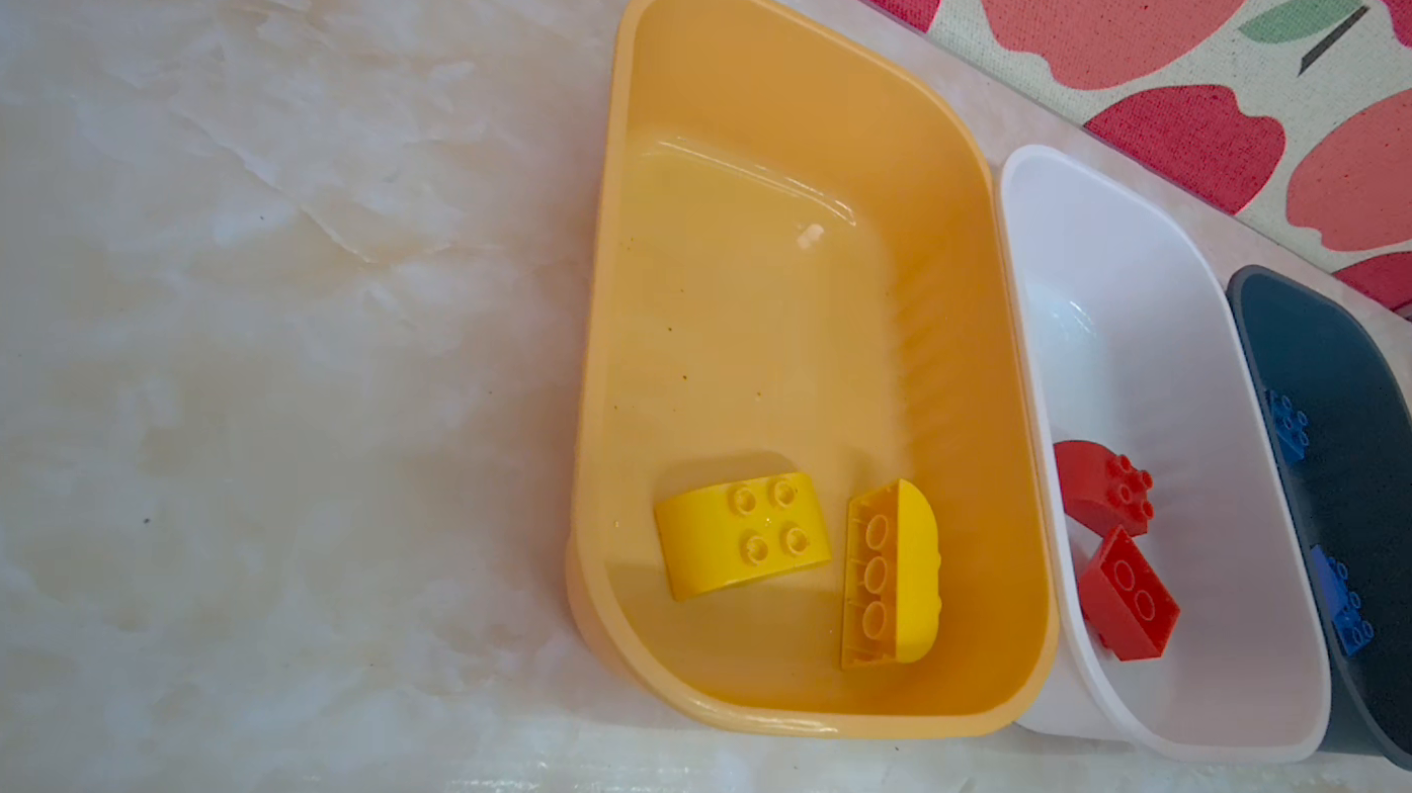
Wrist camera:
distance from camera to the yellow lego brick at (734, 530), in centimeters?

23.0

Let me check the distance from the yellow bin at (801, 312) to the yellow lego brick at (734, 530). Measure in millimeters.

113

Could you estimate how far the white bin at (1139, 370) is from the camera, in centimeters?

37.8

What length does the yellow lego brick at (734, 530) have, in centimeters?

5.9

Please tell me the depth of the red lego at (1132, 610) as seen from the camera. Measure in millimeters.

305

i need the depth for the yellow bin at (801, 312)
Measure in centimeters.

29.9

